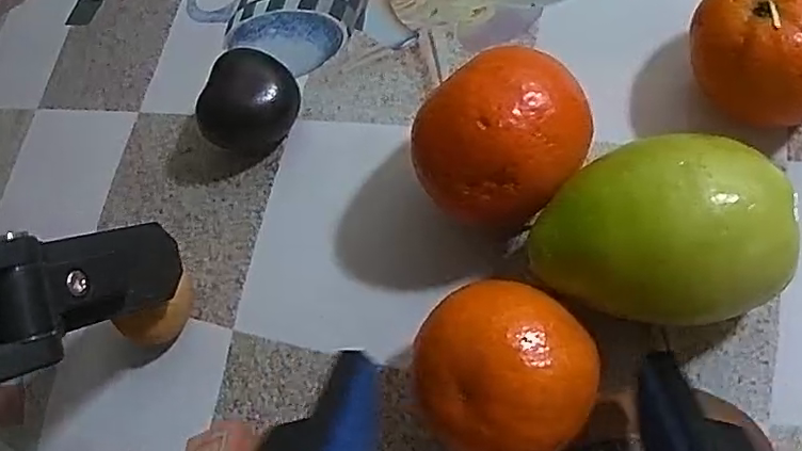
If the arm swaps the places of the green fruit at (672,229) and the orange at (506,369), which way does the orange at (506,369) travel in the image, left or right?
right
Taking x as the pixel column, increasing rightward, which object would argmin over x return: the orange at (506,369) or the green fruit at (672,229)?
the orange
